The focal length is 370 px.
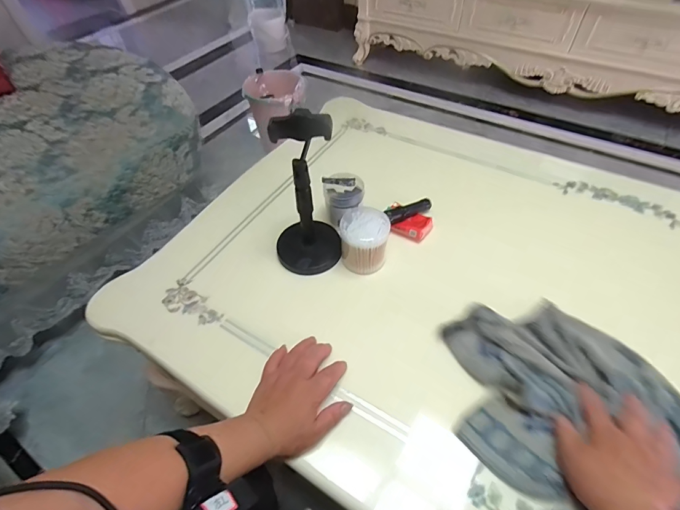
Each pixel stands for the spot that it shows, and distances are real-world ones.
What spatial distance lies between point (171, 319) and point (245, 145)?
4.128 ft

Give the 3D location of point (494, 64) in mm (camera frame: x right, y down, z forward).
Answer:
(728, -896, 1733)

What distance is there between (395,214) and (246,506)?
46.5 centimetres

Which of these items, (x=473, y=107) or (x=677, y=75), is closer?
(x=677, y=75)

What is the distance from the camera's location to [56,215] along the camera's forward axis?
97.3 cm

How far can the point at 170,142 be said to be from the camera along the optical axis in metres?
1.161

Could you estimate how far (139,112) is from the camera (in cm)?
121.3

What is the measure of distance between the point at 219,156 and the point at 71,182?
2.280 feet

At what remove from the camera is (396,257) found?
2.215 feet

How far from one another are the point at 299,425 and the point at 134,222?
39.27 inches

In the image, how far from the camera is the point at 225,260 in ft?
2.087

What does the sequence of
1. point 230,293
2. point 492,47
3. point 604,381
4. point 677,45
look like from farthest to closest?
1. point 492,47
2. point 677,45
3. point 230,293
4. point 604,381

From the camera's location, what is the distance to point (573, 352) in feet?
1.590

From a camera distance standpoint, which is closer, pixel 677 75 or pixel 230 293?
pixel 230 293

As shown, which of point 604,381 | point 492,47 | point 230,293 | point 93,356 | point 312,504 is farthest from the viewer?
point 492,47

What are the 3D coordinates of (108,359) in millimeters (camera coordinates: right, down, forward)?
(-645, 290, 1025)

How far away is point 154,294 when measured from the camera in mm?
568

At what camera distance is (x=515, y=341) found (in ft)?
1.619

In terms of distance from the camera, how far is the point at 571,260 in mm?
684

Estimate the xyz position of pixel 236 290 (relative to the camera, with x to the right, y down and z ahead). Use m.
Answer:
(-0.175, 0.060, 0.620)

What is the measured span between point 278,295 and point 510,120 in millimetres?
1631

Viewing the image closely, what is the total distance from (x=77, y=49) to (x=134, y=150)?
3.318 feet

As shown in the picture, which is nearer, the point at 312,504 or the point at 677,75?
the point at 312,504
